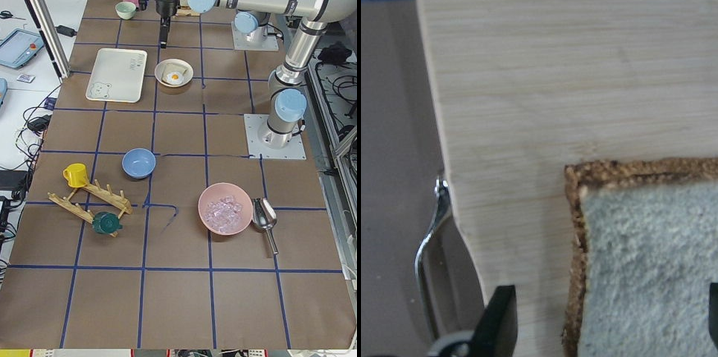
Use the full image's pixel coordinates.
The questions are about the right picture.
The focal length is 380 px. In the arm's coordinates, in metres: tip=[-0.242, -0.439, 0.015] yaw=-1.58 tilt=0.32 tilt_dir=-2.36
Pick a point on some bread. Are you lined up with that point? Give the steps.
Bread: pixel (688, 267)
Where the gripper would land: (611, 300)
Gap right in the picture: about 0.030 m
Gap up in the picture: about 0.016 m
Picture right, in the arm's axes = (cos(yaw), sin(yaw)) = (cos(-1.58), sin(-1.58)) = (-0.009, -1.000)
Picture up, in the arm's axes = (-sin(yaw), cos(yaw)) = (1.000, -0.009)
Move = gap right * picture right + gap up * picture up = 0.030 * (-0.009, -1.000) + 0.016 * (1.000, -0.009) = (0.016, -0.030) m
Target = tip + move = (-0.242, -0.439) + (0.016, -0.030) = (-0.226, -0.469) m
Length of the move = sqrt(0.016^2 + (-0.030)^2) = 0.034 m
Lined up (within 0.02 m)? 0.034 >= 0.02, so no
